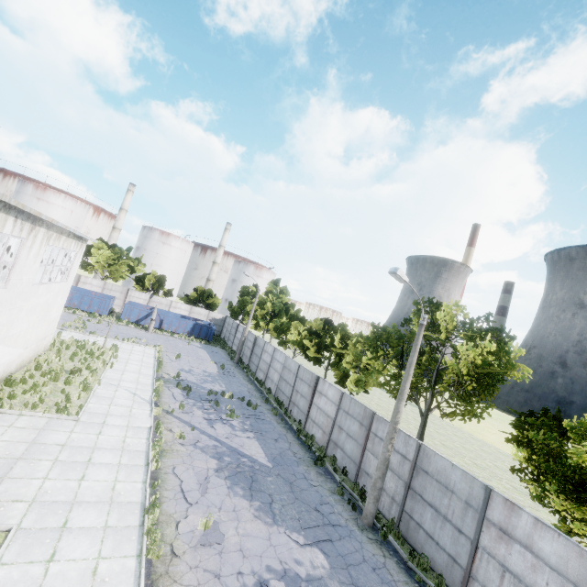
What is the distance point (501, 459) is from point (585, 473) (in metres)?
24.8

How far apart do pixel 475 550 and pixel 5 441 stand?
648 inches

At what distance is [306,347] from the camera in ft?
99.1

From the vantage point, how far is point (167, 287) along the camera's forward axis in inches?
2889

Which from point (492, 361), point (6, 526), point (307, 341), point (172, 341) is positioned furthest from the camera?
point (172, 341)

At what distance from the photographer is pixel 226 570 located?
26.6ft

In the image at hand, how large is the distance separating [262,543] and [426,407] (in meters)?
11.7

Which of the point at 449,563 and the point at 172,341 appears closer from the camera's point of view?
the point at 449,563

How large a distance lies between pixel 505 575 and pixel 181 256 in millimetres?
76703

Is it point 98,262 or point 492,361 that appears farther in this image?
point 98,262

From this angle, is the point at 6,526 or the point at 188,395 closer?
the point at 6,526

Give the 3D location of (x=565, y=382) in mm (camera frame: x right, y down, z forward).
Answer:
(59416, 19538, 64125)

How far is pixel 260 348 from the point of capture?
31578 mm

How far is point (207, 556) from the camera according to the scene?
838cm

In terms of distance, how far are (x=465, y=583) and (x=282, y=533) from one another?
6151 mm

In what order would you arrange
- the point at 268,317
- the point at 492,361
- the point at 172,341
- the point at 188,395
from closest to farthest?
the point at 492,361, the point at 188,395, the point at 172,341, the point at 268,317

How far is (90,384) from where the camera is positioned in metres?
16.8

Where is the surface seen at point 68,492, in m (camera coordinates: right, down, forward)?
(-6.93, 6.14, 9.04)

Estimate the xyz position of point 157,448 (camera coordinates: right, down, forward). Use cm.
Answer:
(-561, 641, 1209)

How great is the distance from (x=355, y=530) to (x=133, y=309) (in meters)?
35.1

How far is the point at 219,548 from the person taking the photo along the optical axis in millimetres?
8773

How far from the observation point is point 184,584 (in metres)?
7.40

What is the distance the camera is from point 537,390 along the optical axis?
219ft
